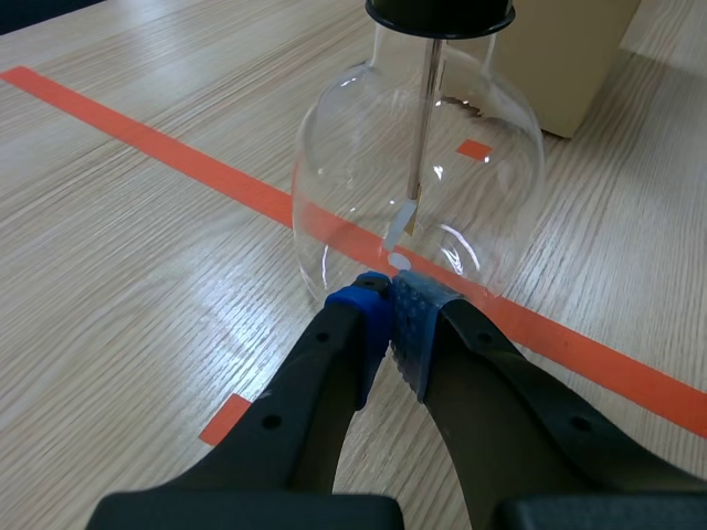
camera depth of the point at [551, 28]: 245 mm
farther item, the point at [289, 182] vs the point at [368, 303]: the point at [289, 182]
depth reading for the point at [128, 134]: 269 mm
nearest to cam (the point at [297, 441]|the point at [661, 387]): the point at [297, 441]
the point at [681, 320] range from camera: 193 mm
